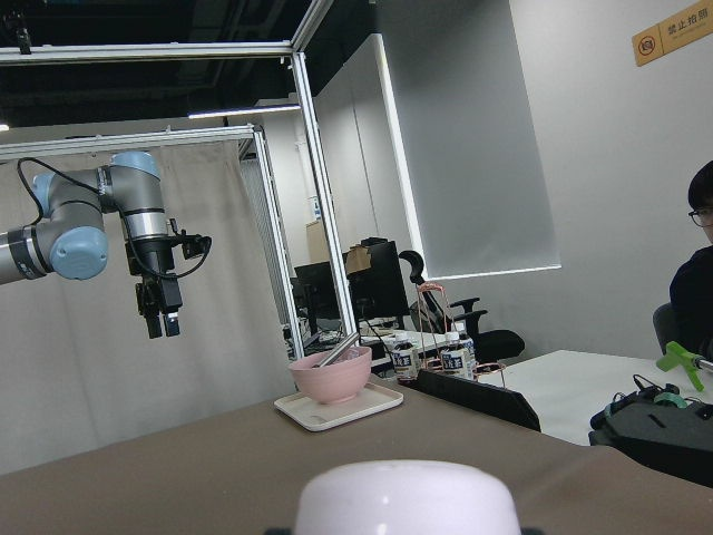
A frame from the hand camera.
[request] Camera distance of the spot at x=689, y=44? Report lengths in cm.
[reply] 232.5
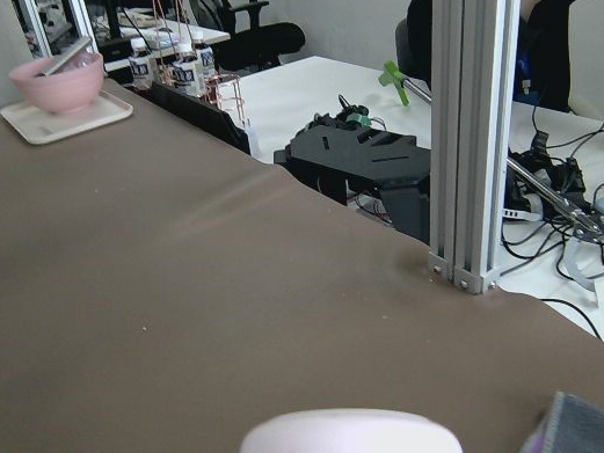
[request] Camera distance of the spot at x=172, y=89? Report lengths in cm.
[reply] 108.9
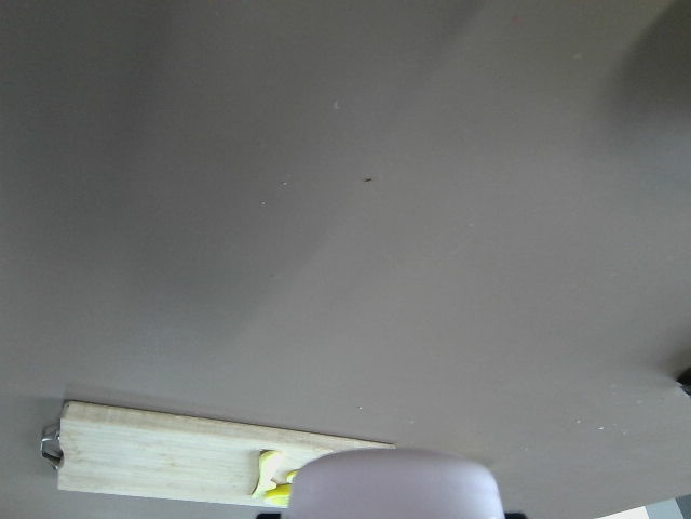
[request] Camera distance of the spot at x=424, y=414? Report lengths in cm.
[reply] 48.6
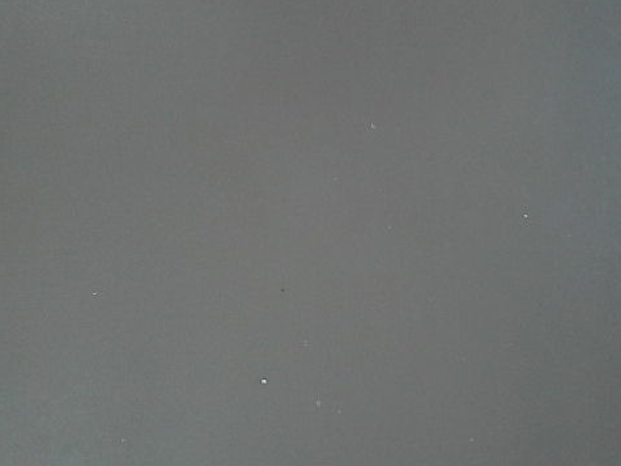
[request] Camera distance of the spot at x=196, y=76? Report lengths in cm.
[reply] 39.7
